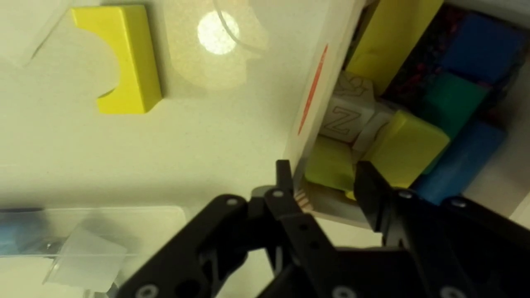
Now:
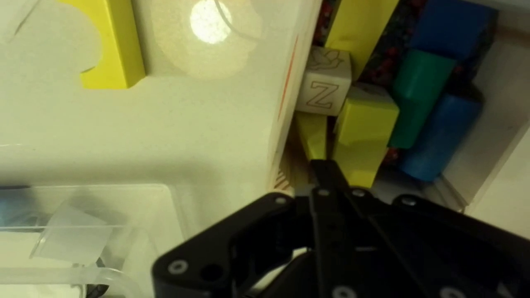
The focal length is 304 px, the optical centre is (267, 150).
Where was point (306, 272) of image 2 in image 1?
on the gripper
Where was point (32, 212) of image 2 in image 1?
[46, 236]
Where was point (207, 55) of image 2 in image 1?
[224, 77]
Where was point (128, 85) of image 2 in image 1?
[145, 110]
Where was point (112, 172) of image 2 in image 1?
[126, 195]
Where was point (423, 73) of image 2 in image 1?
[453, 94]
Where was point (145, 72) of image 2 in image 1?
[162, 94]
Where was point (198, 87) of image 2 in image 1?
[215, 109]
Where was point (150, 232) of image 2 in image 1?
hidden
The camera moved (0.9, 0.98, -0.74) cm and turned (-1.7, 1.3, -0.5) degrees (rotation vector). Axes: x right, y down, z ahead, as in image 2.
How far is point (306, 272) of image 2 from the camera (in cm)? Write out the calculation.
Same point in image 1: it moves with the camera, so can't triangulate
Depth ≈ 8.6 cm
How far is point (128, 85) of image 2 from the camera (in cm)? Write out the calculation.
Same point in image 1: (145, 110)
Lens distortion: small
With the camera's turn undone = (145, 110) rotated by (1.7, -1.3, 0.5) degrees = (137, 99)
Disparity in y = 99 − 85 = 14 px
Pixels from centre = 99 − 150 = -51 px
Depth = (focal length × move down − pixels from centre × move ahead) ÷ disparity = (304 × 0.98 − (-51) × (-0.74)) ÷ 14 = (297.92 − 37.74) ÷ 14 = 260.18 ÷ 14 = 18.6 cm
